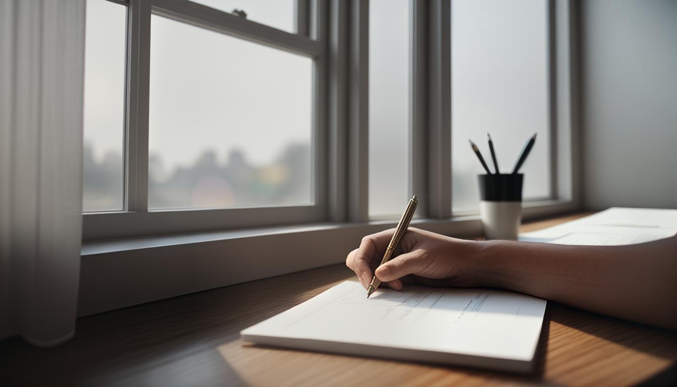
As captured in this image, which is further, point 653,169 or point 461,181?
point 653,169

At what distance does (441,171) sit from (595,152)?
1322mm

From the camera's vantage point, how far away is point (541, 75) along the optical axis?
2133mm

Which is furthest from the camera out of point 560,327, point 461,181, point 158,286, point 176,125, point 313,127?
point 461,181

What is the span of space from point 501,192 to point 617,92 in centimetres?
145

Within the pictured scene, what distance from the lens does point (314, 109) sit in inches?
44.3

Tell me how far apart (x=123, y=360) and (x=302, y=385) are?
0.20 metres

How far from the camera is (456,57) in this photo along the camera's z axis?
1551mm

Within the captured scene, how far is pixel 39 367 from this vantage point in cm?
42

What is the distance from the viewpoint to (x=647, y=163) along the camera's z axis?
2021 mm

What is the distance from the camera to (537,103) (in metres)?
2.09

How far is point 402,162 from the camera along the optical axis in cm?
133

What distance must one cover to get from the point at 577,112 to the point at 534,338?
2.14 m

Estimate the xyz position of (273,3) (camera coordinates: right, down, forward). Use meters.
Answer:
(-0.16, -0.46, 1.04)

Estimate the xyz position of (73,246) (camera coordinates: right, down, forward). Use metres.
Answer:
(-0.30, 0.06, 0.48)

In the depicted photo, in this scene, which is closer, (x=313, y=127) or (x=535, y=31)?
(x=313, y=127)

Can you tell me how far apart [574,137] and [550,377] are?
6.92ft

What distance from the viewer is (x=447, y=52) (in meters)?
1.38

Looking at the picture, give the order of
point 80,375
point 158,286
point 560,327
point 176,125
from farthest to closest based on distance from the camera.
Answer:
point 176,125 > point 158,286 > point 560,327 > point 80,375

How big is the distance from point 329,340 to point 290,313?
4.6 inches

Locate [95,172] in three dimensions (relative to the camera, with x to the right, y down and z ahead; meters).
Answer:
(-0.42, -0.04, 0.74)

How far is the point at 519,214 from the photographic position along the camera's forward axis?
3.78 ft
